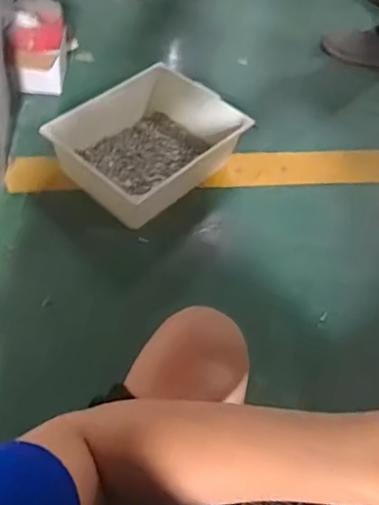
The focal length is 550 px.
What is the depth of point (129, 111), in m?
1.151
